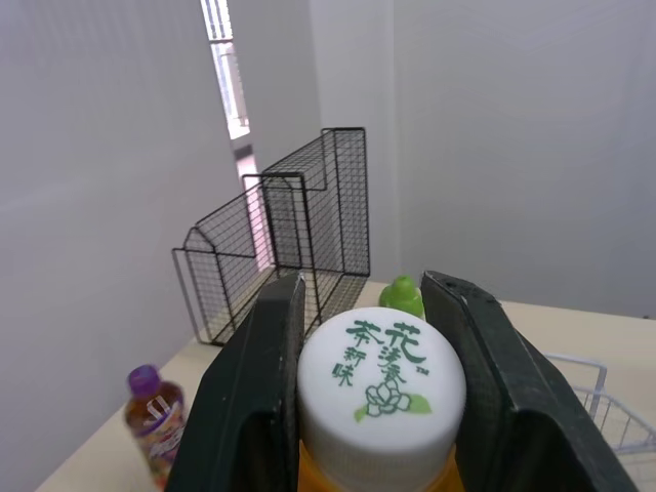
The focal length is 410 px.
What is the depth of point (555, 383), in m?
0.06
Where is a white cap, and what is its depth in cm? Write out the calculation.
Location: (381, 378)
Opposite edges: (299, 399), (464, 399)
Size in the image = 464 - 299 = 165 px
Actual size: about 2.8 cm
Depth = focal length * actual size / size in the image = 410 * 2.8 / 165 = 7.0 cm
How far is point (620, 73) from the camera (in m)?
0.79
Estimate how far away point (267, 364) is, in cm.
6.4
